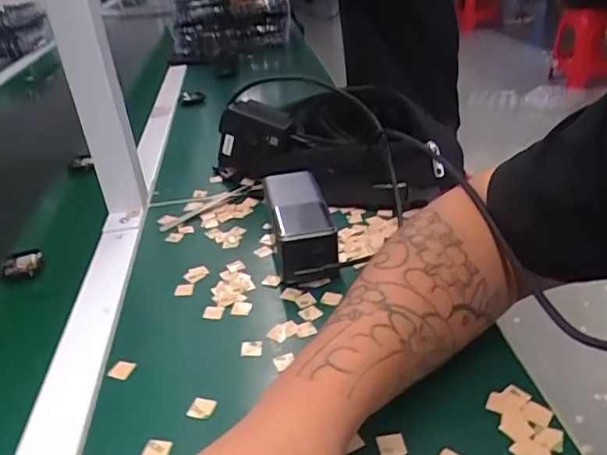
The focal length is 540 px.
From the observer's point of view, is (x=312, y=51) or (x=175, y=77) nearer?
(x=175, y=77)

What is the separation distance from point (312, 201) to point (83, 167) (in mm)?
420

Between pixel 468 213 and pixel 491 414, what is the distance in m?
0.14

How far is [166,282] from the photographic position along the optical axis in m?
0.49

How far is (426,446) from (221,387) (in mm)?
143

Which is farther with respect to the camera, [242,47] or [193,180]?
[242,47]

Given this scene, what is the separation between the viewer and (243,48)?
4.394 ft

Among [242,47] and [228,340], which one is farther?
[242,47]

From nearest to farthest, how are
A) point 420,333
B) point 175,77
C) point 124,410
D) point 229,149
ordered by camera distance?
1. point 420,333
2. point 124,410
3. point 229,149
4. point 175,77

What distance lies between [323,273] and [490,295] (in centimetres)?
15.0

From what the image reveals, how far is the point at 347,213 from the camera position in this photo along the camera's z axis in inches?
22.71

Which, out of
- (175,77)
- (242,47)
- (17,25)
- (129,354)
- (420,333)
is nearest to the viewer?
(420,333)

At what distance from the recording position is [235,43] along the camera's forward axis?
1.37 m

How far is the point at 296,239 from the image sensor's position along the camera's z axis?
1.489 ft

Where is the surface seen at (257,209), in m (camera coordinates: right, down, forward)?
(-0.051, -0.020, 0.602)

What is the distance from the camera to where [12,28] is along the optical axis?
1851 millimetres

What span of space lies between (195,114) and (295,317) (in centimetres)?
69.7

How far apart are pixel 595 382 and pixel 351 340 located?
118.6 centimetres

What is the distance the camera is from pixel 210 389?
14.80 inches

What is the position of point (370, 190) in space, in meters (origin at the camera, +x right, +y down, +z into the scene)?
(0.076, -0.042, 0.611)

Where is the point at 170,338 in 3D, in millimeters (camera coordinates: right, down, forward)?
(-106, 88, 427)

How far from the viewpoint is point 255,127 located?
2.038 feet

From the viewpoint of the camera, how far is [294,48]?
142.1 cm
